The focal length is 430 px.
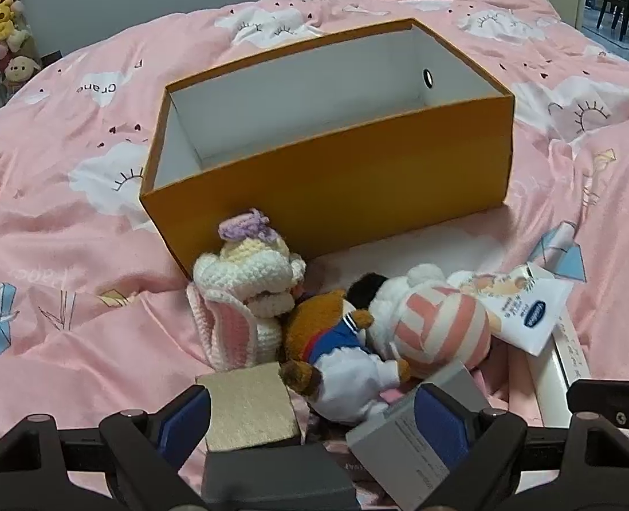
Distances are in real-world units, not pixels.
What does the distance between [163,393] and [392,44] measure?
42.3 centimetres

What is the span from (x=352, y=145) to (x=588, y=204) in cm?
23.8

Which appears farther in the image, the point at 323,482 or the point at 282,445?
the point at 282,445

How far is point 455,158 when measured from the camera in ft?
1.027

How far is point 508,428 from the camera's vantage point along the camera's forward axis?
84 mm

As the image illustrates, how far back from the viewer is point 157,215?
0.304 m

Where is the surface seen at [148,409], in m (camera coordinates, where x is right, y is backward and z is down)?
(-0.119, -0.273, 0.108)

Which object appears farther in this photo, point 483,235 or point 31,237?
point 31,237

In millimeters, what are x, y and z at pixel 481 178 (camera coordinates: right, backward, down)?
(138, -332, -66)

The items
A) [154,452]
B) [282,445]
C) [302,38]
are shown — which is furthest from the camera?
[302,38]

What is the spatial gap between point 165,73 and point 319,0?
1.652ft

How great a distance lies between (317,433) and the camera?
0.255m

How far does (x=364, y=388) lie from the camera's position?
23.6 cm

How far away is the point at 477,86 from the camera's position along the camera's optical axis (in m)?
0.334

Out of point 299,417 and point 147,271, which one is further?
point 147,271

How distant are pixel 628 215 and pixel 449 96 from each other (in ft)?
0.702

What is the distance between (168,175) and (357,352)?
239mm

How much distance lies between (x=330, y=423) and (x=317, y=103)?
36.4 centimetres

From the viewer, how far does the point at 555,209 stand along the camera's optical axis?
34.5cm

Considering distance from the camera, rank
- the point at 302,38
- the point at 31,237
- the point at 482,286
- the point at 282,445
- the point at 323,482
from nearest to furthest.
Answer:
the point at 323,482, the point at 282,445, the point at 482,286, the point at 31,237, the point at 302,38

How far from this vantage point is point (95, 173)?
1.495 ft

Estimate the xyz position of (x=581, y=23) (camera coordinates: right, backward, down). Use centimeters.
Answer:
(166.5, -199.8, -150.7)

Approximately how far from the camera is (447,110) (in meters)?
0.284
